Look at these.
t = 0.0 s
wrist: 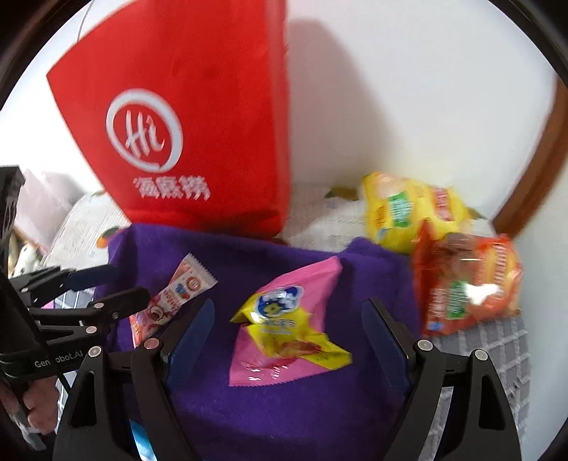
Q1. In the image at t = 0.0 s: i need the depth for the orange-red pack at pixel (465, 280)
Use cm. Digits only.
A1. 16.3

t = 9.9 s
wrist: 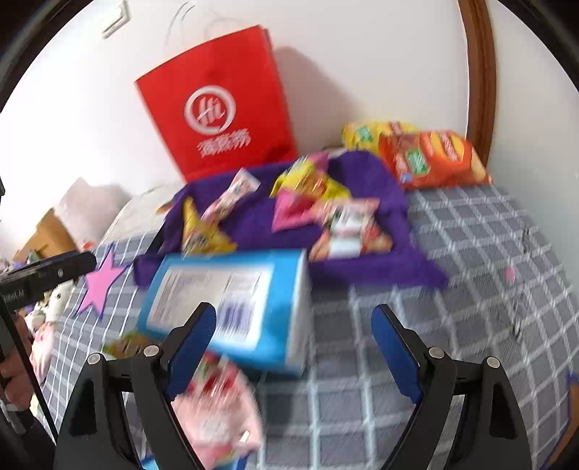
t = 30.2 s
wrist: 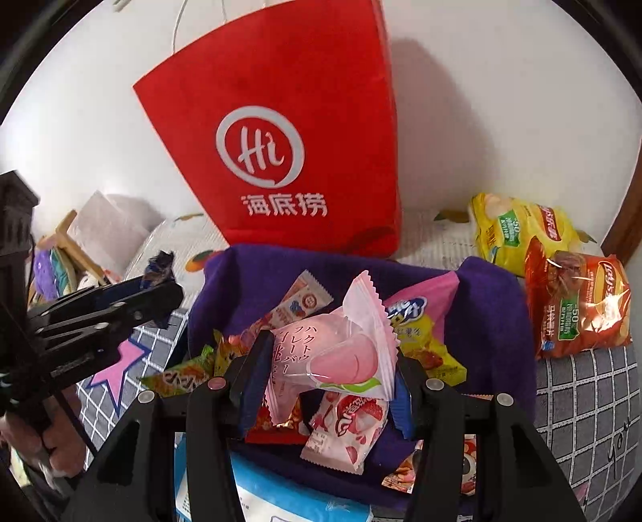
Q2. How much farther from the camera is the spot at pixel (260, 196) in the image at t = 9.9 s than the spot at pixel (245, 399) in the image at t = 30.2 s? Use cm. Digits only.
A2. 26.8

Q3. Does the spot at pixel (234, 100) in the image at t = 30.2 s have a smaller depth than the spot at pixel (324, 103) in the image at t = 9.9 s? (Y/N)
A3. Y

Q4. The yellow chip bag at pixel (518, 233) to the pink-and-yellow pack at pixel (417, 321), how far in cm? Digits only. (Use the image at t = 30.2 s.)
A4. 17.2

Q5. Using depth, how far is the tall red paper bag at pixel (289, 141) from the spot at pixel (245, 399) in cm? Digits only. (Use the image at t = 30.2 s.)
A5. 17.8

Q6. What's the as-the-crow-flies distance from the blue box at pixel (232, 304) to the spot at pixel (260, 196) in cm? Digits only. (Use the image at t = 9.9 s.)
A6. 21.8

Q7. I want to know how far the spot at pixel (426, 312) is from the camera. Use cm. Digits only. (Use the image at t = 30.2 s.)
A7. 16.3

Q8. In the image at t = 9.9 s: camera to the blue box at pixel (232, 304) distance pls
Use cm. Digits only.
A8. 15.7

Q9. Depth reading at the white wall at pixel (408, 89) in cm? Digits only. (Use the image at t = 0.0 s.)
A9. 18.7

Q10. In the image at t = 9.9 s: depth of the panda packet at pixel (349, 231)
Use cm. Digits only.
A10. 19.6

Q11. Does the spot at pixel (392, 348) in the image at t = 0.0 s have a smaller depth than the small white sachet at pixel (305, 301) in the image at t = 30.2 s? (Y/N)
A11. Y

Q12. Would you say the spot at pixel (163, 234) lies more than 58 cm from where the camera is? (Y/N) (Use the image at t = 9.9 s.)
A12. N

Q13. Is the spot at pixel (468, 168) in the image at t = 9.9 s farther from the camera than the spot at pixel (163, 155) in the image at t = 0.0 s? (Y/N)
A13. Y

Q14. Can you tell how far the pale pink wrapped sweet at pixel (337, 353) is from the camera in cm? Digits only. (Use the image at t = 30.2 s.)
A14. 9.9

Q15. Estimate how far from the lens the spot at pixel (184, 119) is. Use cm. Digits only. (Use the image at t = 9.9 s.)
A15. 29.5

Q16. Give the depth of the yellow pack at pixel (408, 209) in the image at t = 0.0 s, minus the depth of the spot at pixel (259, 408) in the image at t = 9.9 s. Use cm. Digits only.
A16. 6.9

